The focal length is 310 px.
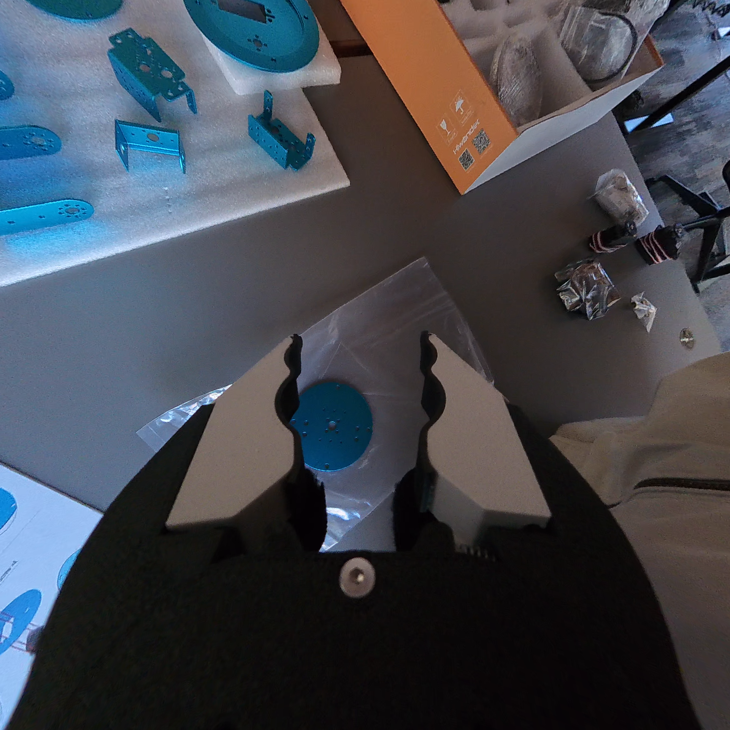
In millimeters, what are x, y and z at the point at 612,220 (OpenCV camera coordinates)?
(374, -218, 462)

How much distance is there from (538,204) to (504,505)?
0.475 m

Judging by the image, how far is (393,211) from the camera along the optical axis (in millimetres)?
337

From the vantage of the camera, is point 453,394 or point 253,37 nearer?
point 453,394

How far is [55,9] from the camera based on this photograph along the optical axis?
245 mm

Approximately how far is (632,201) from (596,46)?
0.194m

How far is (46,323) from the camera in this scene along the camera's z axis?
22.5 cm

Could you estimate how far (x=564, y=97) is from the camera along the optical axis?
1.236 ft

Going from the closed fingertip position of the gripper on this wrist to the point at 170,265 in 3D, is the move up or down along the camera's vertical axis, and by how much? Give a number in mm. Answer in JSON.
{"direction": "up", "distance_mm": 69}

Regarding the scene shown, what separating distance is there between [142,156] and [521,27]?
1.383ft

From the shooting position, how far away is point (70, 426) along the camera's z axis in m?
0.222

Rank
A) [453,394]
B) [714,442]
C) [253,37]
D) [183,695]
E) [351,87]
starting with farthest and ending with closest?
[351,87] → [253,37] → [714,442] → [453,394] → [183,695]

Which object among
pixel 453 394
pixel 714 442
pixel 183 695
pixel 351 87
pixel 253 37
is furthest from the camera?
pixel 351 87

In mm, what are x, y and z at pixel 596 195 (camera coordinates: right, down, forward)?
(337, -247, 446)

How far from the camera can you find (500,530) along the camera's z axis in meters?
0.061

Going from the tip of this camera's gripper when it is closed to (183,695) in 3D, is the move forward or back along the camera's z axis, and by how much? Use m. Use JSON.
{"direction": "back", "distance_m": 0.114}

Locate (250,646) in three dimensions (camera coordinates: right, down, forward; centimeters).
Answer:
(-1.6, 3.9, 4.3)

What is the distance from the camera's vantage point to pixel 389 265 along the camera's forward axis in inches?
12.87

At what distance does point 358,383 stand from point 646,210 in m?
0.507

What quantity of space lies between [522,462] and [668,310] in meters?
0.608

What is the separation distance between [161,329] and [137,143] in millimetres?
156

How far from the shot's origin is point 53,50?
0.244 m

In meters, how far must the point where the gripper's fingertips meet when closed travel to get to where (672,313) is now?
0.589

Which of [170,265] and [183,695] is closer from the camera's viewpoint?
[183,695]

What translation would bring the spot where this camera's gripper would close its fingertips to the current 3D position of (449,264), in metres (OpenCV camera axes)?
(0.097, -0.102, 0.200)

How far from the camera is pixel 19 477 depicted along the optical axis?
0.209 metres

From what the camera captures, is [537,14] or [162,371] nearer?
[162,371]
